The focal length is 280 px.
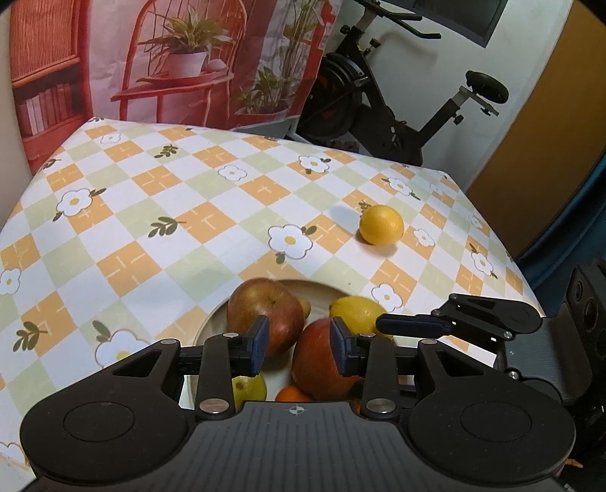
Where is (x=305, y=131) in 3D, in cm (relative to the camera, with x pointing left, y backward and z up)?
(-4.5, -144.2, 67.7)

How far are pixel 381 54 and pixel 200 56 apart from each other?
1.04 meters

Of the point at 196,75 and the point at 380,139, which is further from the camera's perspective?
the point at 380,139

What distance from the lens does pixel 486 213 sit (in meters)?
0.82

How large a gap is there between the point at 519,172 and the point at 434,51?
839 mm

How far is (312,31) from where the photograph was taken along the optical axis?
2.991ft

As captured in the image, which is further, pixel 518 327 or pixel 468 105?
pixel 468 105

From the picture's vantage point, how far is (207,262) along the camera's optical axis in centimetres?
28.9

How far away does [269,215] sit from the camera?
360mm

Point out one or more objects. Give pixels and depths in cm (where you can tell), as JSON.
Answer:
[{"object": "pale bowl", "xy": [212, 326], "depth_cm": 22.1}, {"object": "orange", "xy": [292, 396]}, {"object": "green fruit", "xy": [248, 390], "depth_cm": 17.0}, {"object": "table", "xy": [171, 212], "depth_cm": 31.7}, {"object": "printed backdrop", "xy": [171, 57], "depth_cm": 60.3}, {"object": "exercise bike", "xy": [378, 131], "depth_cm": 122.7}]

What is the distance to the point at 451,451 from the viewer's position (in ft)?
0.13

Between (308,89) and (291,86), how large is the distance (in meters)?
0.13

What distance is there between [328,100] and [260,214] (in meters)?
1.18

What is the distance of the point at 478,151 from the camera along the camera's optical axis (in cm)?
116.6

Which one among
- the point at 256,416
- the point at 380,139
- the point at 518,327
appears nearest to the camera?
the point at 256,416

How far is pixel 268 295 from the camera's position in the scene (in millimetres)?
215

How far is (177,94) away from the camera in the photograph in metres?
0.72

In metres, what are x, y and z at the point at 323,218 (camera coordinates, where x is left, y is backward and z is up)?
(-0.036, -0.386, 0.051)
